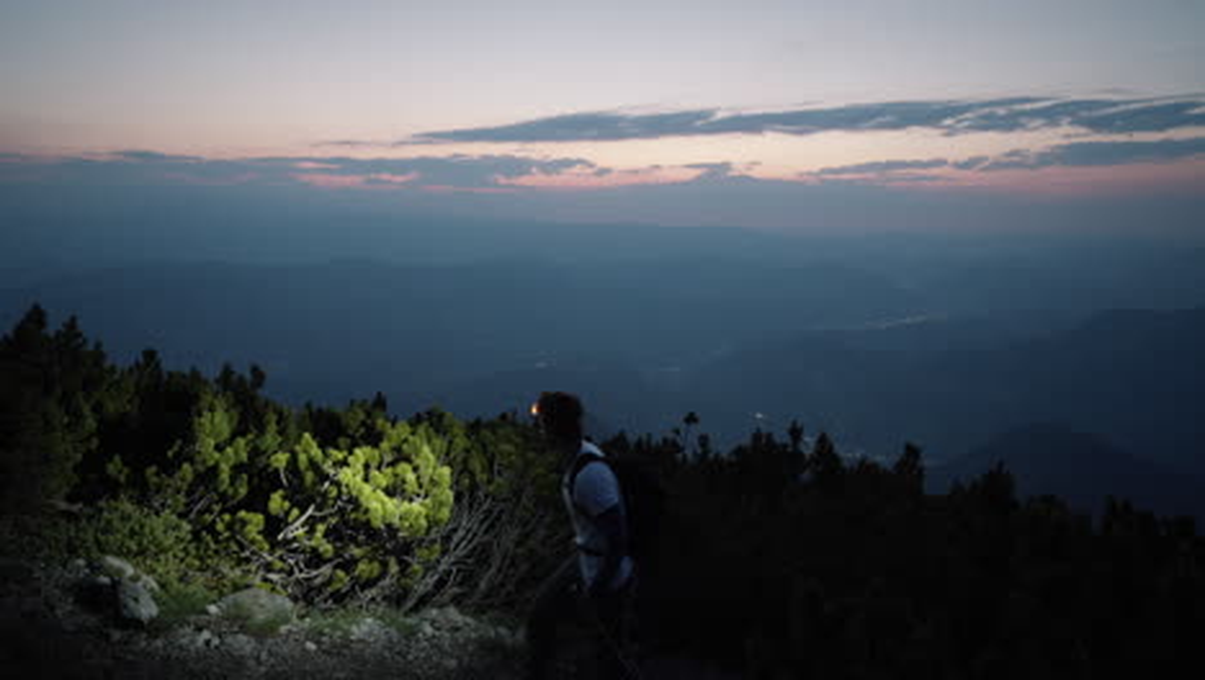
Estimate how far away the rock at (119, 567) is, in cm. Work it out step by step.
Opposite edges: (99, 557), (136, 575)
Physical span: about 24.6 cm
Apparent span = sqrt((136 - 99)^2 + (575 - 557)^2) = 41 px
Focal length: about 750 px
Depth = focal length * physical span / apparent span = 750 * 24.6 / 41 = 450.0 cm
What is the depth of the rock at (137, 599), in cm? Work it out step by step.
Opposite edges: (138, 580), (138, 623)
Physical span: about 24.1 cm
Apparent span = 623 - 580 = 43 px
Depth = focal length * physical span / apparent span = 750 * 24.1 / 43 = 420.3 cm
